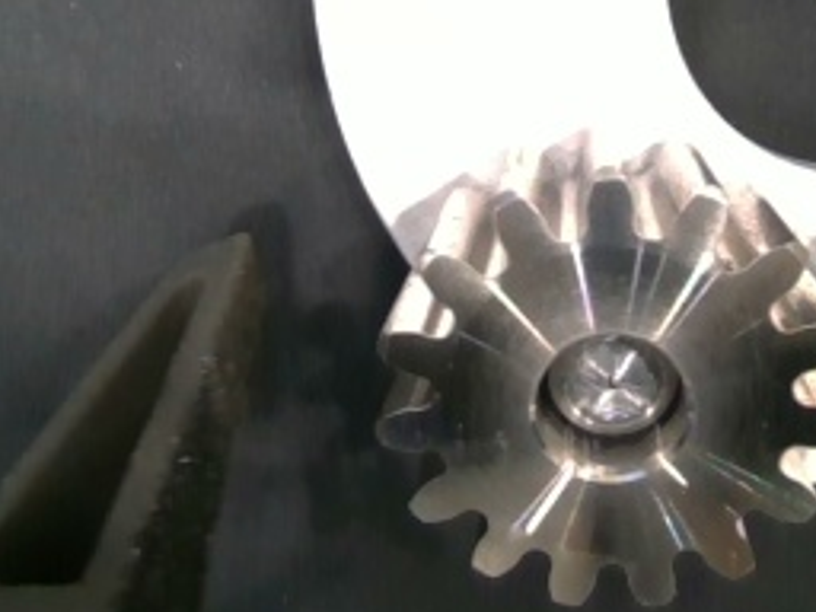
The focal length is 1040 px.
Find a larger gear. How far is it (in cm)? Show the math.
Position in the image: (619, 323)
Endpoints: (612, 563), (621, 168)
Size in the image = √((621 − 612)² + (563 − 168)²) = 395 px
Real size ≈ 4.3 cm
Depth = focal length × real size ÷ size in the image = 1040 × 4.3 ÷ 395 = 11.3 cm
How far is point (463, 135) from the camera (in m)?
0.134
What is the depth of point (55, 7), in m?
0.139
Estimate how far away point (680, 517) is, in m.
0.111
